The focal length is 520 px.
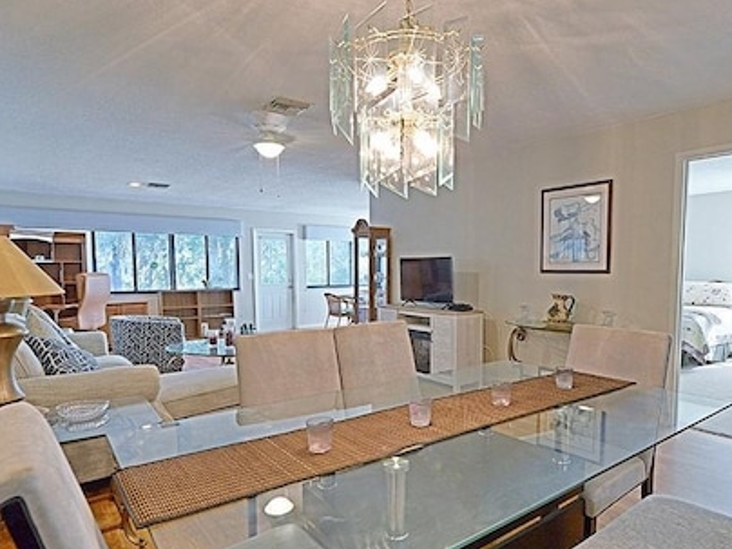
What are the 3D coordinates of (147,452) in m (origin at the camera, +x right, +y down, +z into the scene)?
(-0.65, 0.54, 1.62)

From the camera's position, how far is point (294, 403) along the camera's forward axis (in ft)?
7.15

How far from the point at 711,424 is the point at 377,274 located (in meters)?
3.75

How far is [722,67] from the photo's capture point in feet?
9.08

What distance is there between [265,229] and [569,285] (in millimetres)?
6014

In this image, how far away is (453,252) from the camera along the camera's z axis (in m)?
5.44

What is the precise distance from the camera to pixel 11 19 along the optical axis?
8.28ft

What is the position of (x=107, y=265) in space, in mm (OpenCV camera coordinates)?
(-3712, -101, 8061)

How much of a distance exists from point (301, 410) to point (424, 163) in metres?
1.14

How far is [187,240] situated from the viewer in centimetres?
864

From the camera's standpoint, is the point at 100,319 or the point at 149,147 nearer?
the point at 149,147

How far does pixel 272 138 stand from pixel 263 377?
8.20ft

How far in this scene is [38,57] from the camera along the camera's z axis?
2940 mm

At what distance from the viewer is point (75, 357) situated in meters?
3.20

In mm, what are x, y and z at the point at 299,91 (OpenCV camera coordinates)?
(-391, -1126, 3389)

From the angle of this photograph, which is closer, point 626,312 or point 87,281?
point 626,312

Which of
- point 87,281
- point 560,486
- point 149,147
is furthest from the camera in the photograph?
point 87,281

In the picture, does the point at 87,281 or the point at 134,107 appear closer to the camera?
the point at 134,107

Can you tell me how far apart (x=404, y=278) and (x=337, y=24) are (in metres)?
3.57

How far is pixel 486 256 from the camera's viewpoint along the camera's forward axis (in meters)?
5.06

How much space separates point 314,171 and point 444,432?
15.0ft

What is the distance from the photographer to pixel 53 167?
5791mm

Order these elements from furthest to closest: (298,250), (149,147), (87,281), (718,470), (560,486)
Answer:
(298,250) > (87,281) > (149,147) > (718,470) > (560,486)
